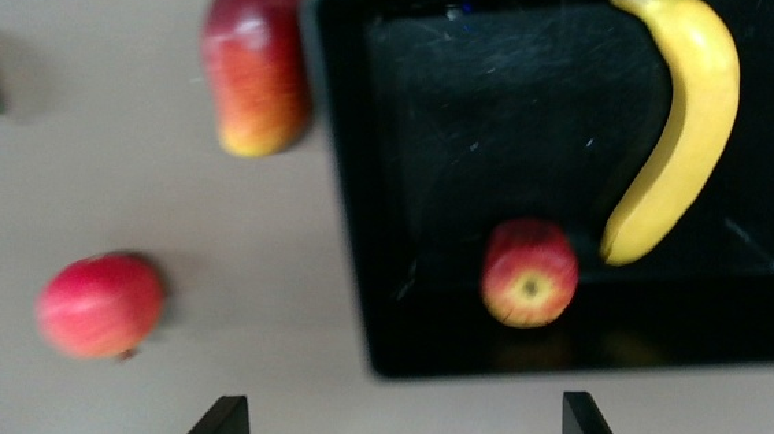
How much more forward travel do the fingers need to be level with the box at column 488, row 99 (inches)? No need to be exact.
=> Estimated 9 inches.
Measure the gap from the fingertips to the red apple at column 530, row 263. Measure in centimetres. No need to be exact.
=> Something like 20 centimetres.
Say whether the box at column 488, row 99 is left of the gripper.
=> No
